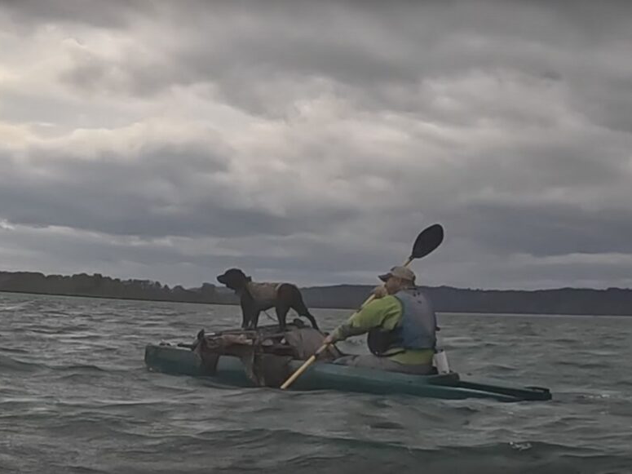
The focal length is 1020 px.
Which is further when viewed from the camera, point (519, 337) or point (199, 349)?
point (519, 337)

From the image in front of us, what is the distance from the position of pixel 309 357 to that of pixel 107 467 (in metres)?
6.40

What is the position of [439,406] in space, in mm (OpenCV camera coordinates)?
(1528, 2092, 12465)

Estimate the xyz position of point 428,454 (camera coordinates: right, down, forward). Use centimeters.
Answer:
(105, 203, 944)

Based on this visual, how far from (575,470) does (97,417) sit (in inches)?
218

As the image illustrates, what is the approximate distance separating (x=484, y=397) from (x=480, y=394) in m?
0.07

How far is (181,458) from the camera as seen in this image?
924cm

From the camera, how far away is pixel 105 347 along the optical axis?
2349 centimetres

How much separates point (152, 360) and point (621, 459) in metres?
9.75

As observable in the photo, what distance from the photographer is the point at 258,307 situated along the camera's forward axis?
16.1 m

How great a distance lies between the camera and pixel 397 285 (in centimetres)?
1365

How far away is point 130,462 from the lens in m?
9.03

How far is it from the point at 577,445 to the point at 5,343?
1637 centimetres

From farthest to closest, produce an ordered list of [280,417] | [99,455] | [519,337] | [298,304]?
[519,337]
[298,304]
[280,417]
[99,455]

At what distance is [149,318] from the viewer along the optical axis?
51.8 meters

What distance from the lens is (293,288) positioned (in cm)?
1586

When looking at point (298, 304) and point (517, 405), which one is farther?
point (298, 304)

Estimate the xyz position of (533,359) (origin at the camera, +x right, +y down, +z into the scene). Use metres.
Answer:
(5.49, 3.09, 25.40)

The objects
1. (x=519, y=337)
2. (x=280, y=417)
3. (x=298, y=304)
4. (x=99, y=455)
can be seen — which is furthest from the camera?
(x=519, y=337)

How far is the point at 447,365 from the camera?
13.9 metres

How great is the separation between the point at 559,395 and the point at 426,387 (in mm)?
3008

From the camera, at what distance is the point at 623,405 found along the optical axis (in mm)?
13718
